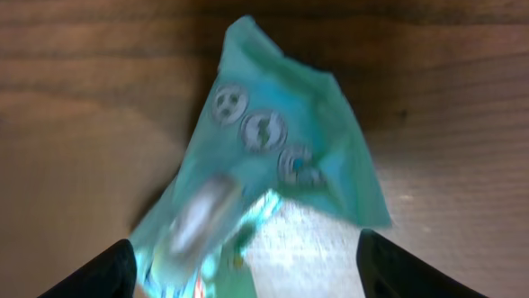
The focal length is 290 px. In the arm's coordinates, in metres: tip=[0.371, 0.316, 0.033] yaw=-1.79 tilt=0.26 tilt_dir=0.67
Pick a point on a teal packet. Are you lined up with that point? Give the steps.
Teal packet: pixel (278, 138)
Spot straight below the gripper: (257, 206)
Error right in the image ~ 0.011 m
Error up in the image ~ 0.040 m
Image right, in the arm's axes = (cos(yaw), sin(yaw)) = (cos(-1.79), sin(-1.79)) = (-0.217, -0.976)
Image up, in the arm's axes = (-sin(yaw), cos(yaw)) = (0.976, -0.217)
Move = error right * image right + error up * image up = 0.011 * (-0.217, -0.976) + 0.040 * (0.976, -0.217) = (0.037, -0.019) m
Target = tip + move = (0.371, 0.316) + (0.037, -0.019) = (0.408, 0.297) m
Length of the move = sqrt(0.037**2 + (-0.019)**2) = 0.042 m
Lined up (within 0.02 m)? 0.042 >= 0.02, so no
